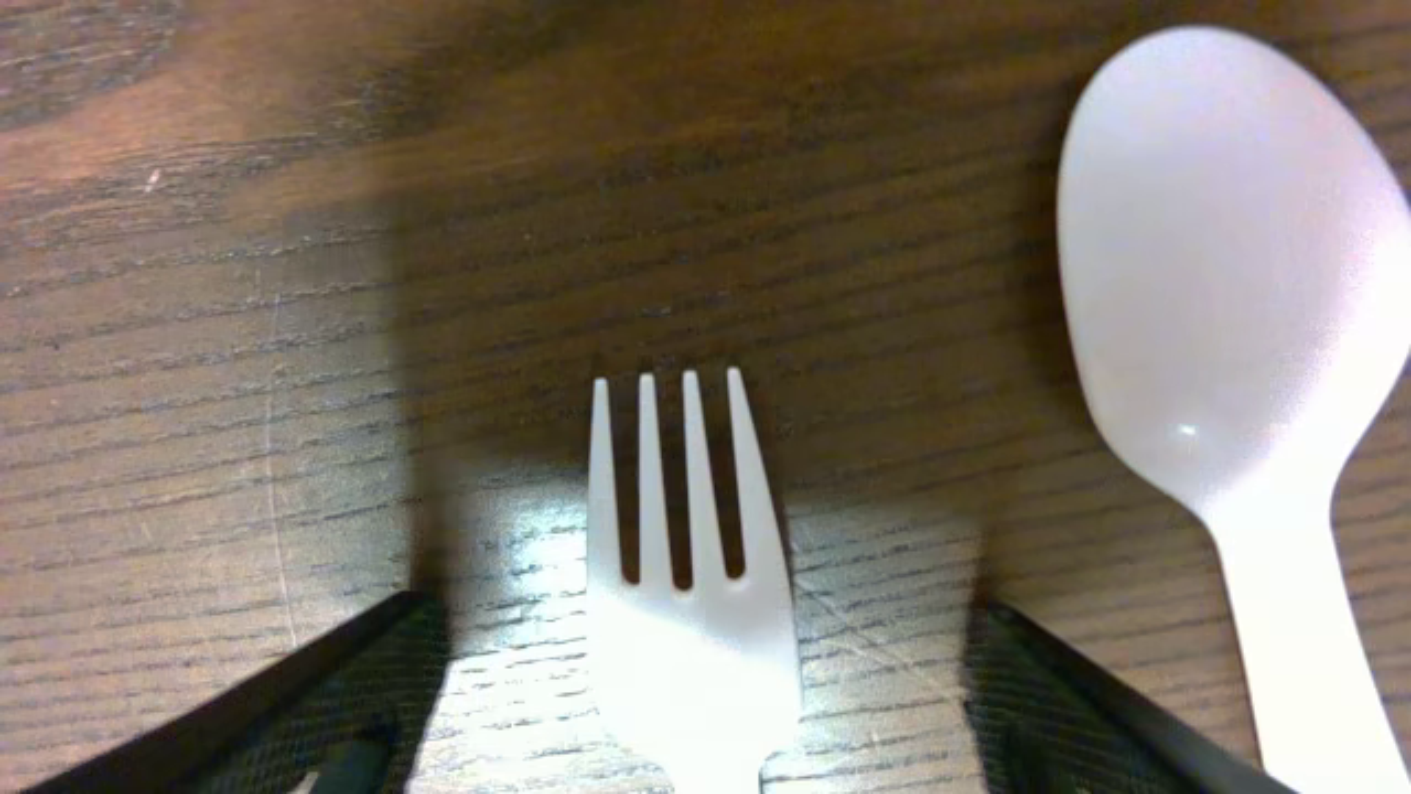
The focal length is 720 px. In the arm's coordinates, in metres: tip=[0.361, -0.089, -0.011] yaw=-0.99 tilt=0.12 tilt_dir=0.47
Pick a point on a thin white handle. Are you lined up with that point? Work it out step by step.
Thin white handle: pixel (1330, 750)
Where the gripper would land: (697, 656)
Gap right in the picture ≈ 0.089 m
Gap up in the picture ≈ -0.016 m
Picture right, in the arm's axes = (cos(yaw), sin(yaw)) = (cos(-0.99), sin(-0.99)) = (0.549, -0.836)
Picture up, in the arm's axes = (-sin(yaw), cos(yaw)) = (0.836, 0.549)
Move = gap right × picture right + gap up × picture up = 0.089 × (0.549, -0.836) + (-0.016) × (0.836, 0.549) = (0.035, -0.083) m
Goal = tip + move = (0.361, -0.089) + (0.035, -0.083) = (0.396, -0.172) m
Distance to move = √(0.035² + (-0.083)²) = 0.090 m
Lined up (within 0.02 m)? 0.090 ≥ 0.02, so no
